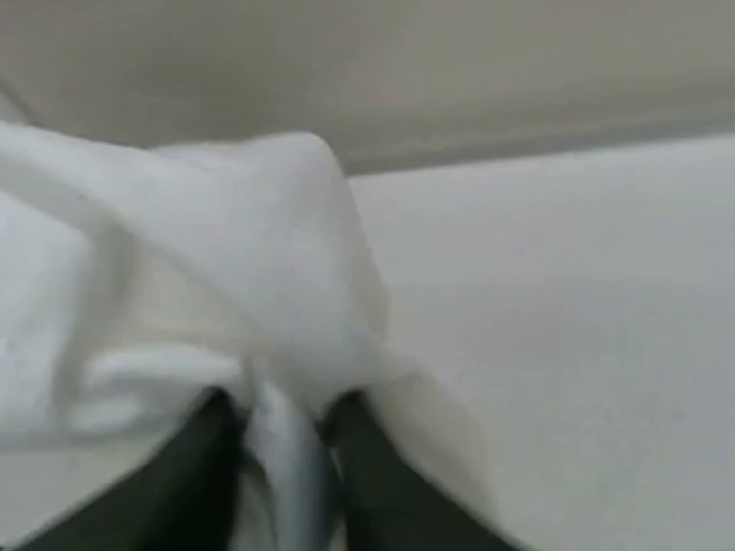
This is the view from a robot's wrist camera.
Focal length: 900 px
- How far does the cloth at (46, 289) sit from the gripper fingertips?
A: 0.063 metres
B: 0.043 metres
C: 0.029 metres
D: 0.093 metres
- B: 0.043 metres
